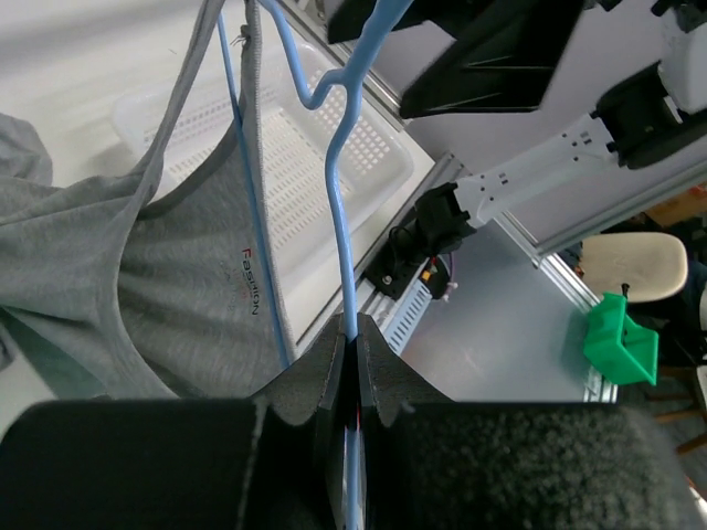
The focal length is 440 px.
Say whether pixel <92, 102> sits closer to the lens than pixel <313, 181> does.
yes

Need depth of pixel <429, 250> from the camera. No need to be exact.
648 mm

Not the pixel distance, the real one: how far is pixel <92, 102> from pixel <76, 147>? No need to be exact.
73 mm

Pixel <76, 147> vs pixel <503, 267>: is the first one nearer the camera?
yes

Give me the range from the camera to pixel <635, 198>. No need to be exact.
758 mm

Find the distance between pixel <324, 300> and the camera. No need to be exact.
608 mm

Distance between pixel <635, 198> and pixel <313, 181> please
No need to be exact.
567 mm

